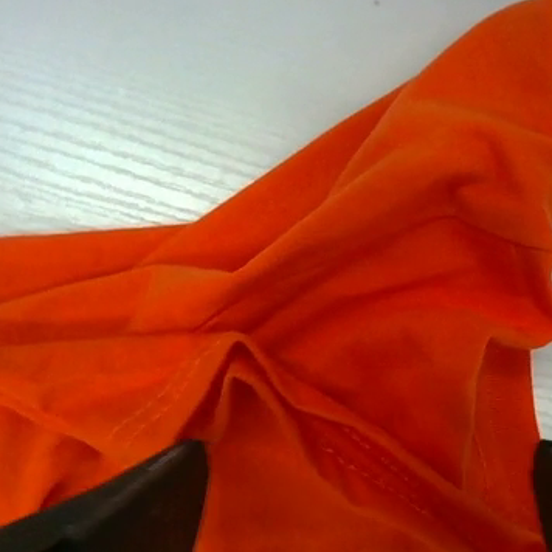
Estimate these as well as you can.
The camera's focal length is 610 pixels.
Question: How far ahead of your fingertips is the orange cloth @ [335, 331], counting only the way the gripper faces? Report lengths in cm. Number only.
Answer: 3.9

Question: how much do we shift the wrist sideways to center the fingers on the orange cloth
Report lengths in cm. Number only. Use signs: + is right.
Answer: -0.9

